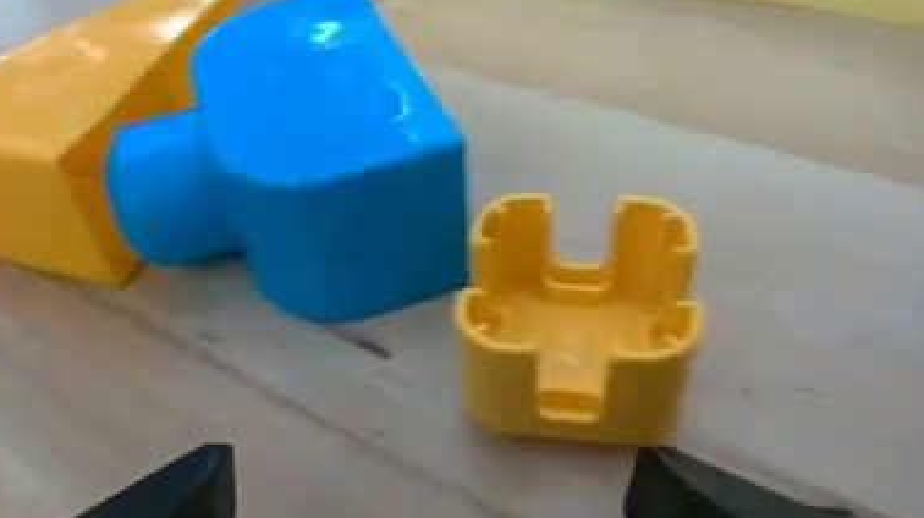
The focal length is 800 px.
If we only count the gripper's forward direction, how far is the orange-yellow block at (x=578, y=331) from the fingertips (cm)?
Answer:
about 1.1 cm
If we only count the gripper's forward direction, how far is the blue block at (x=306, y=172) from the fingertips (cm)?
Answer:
about 1.5 cm
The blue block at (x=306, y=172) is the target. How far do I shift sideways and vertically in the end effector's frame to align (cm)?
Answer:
left: 1.8 cm, up: 3.9 cm
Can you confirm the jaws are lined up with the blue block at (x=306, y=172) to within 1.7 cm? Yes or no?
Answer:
no
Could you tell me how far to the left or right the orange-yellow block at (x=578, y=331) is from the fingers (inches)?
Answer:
right: 0.8 in
